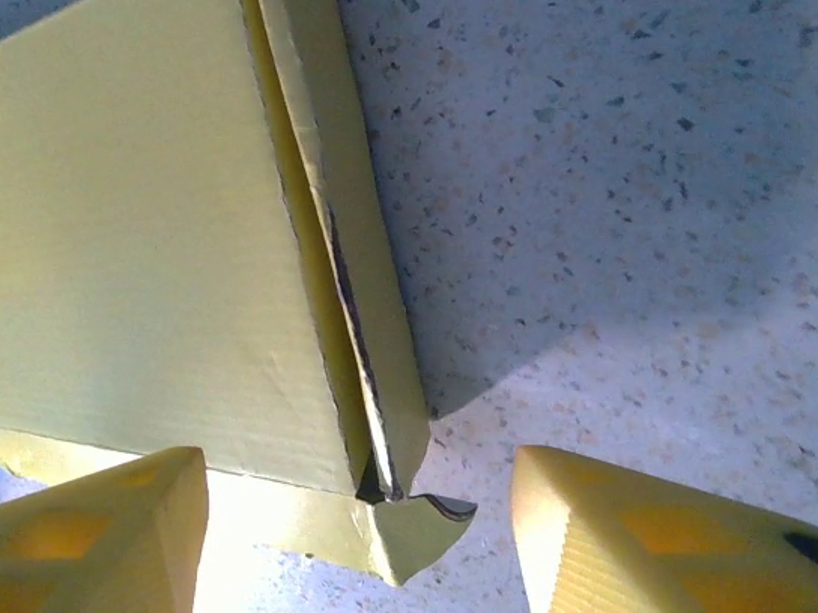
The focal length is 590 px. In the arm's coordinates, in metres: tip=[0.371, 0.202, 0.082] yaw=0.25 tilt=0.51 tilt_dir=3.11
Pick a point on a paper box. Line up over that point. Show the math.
Paper box: pixel (131, 193)
Going straight down, the gripper lands at: (485, 315)
Gap right in the picture ≈ -0.092 m
Gap up in the picture ≈ 0.030 m
Picture right, in the arm's axes = (cos(yaw), sin(yaw)) = (cos(0.25), sin(0.25)) = (0.969, 0.247)
Picture up, in the arm's axes = (-sin(yaw), cos(yaw)) = (-0.247, 0.969)
Move = gap right × picture right + gap up × picture up = -0.092 × (0.969, 0.247) + 0.030 × (-0.247, 0.969) = (-0.097, 0.006) m
Goal = tip + move = (0.371, 0.202) + (-0.097, 0.006) = (0.274, 0.208) m
Length of the move = √((-0.097)² + 0.006²) = 0.097 m
Lined up before the move (within 0.02 m)? 0.097 ≥ 0.02, so no
